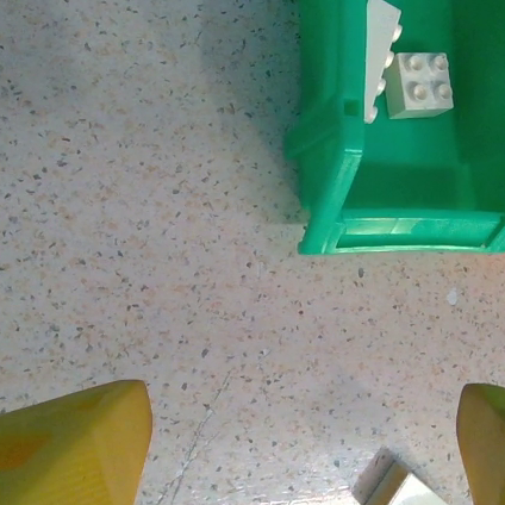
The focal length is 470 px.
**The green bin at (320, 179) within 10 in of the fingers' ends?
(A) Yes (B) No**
A

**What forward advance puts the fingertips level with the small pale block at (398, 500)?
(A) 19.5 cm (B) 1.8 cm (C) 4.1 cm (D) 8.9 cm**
D

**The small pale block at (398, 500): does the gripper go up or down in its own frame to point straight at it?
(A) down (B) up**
A

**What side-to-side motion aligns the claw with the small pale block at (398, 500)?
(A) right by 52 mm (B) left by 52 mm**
A

